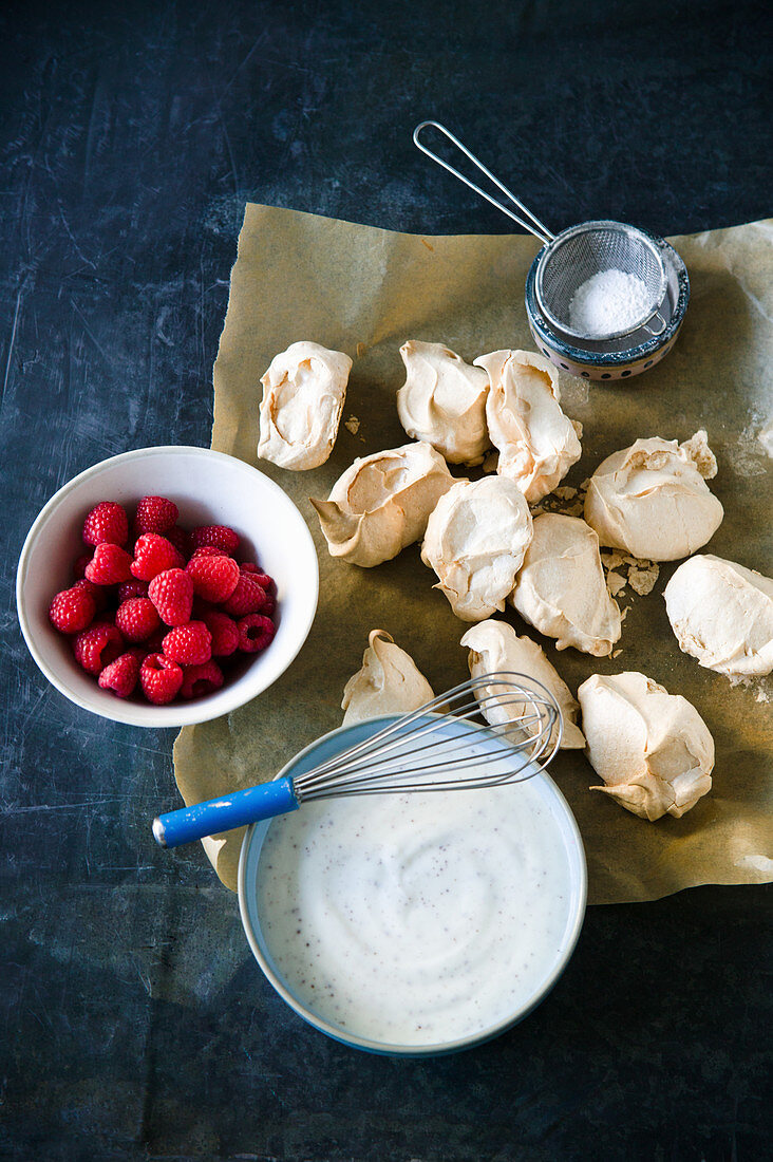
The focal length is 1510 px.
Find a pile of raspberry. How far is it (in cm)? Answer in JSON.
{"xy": [161, 603], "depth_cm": 81.7}
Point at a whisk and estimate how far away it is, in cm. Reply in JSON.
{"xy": [403, 757], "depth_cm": 82.3}
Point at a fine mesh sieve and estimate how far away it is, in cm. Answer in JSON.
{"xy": [574, 254], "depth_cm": 96.1}
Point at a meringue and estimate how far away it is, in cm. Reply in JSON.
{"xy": [529, 422], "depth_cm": 91.6}
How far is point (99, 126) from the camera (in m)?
1.021
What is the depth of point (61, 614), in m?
0.827
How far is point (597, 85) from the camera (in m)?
1.019
